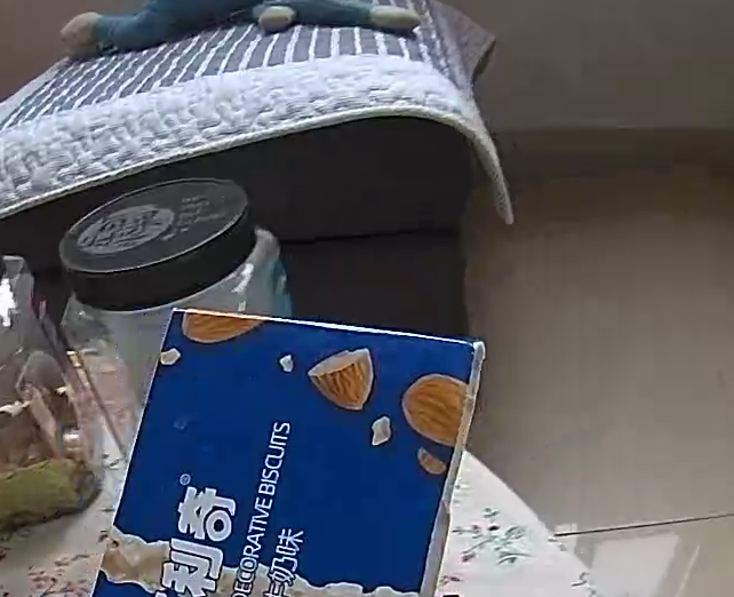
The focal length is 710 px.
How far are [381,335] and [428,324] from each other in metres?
0.56

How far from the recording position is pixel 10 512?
14.29 inches

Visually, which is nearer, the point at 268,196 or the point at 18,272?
the point at 18,272

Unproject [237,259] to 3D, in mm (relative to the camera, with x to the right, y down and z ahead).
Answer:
(-57, -18, 310)

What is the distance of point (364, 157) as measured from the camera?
57.3cm

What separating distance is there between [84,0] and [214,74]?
605 millimetres

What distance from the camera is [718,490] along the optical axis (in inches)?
25.77

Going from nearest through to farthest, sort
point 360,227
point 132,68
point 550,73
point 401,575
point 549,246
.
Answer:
1. point 401,575
2. point 360,227
3. point 132,68
4. point 549,246
5. point 550,73

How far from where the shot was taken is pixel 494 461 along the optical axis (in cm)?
72.2

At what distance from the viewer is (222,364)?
0.392ft

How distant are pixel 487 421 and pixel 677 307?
35.2 cm

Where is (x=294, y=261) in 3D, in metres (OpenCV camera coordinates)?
(-0.065, -0.034, 0.643)

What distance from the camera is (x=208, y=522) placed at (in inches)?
4.24

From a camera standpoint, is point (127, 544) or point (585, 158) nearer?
point (127, 544)

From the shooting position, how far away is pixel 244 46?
711mm

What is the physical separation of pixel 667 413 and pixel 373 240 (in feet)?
1.30

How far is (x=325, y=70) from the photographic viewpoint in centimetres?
59.1

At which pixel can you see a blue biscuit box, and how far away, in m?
(287, 587), 0.102 m
